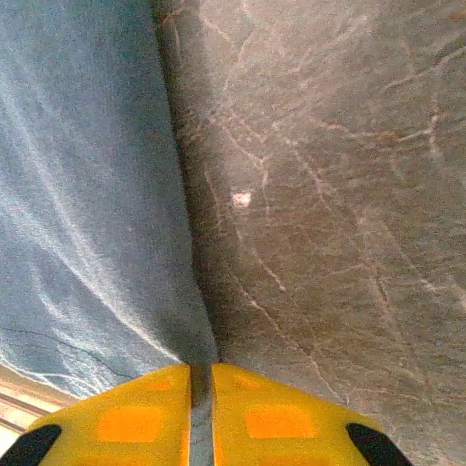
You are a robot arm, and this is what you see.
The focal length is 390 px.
Input: In the wrist camera, up or down from the end effector centerline, how far is the cloth seen at (31, 186)?
a) up: 3.7 cm b) down: 3.7 cm
Output: a
Input: How far does the cloth seen at (31, 186) sit to either side of the jaws?
a) left: 4.8 cm b) right: 4.8 cm
Output: a
